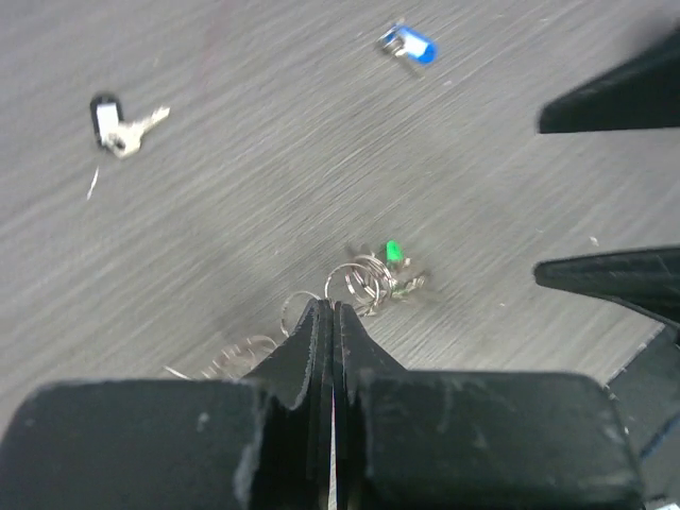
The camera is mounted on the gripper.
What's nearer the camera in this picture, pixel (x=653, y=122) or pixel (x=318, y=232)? pixel (x=653, y=122)
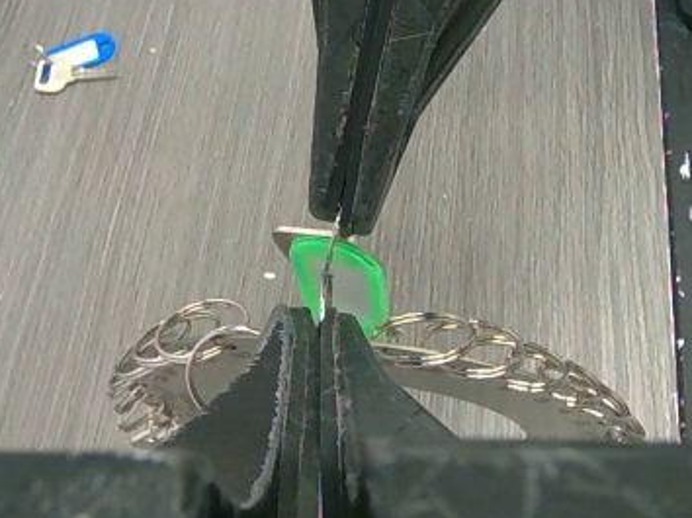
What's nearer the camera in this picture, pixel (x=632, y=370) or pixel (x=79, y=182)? pixel (x=632, y=370)
